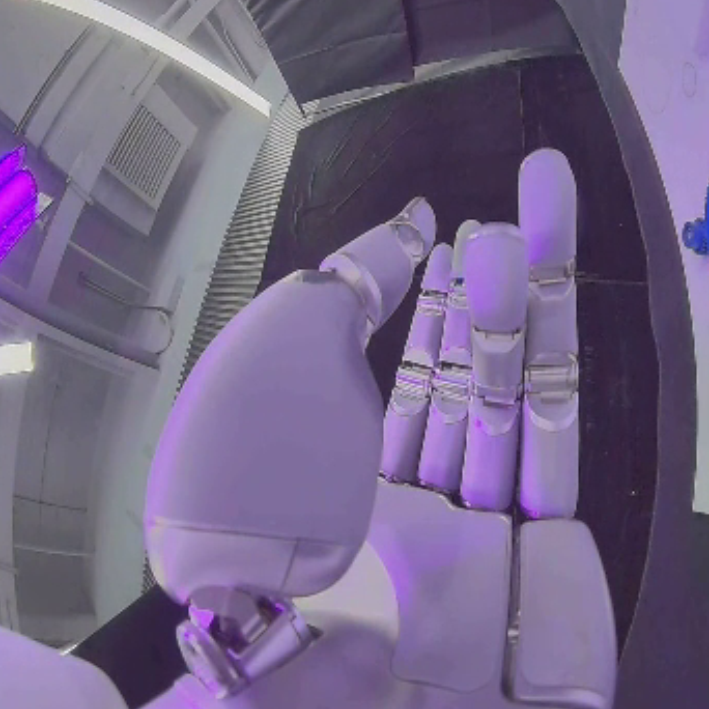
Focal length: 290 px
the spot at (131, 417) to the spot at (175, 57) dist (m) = 1.58
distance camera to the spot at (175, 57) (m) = 0.93
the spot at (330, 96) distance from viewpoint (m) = 1.29
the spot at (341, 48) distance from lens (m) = 0.97
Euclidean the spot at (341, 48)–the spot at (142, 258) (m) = 1.58
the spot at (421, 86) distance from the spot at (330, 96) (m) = 0.55
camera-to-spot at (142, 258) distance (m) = 1.52
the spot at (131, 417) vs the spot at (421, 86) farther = spot at (131, 417)
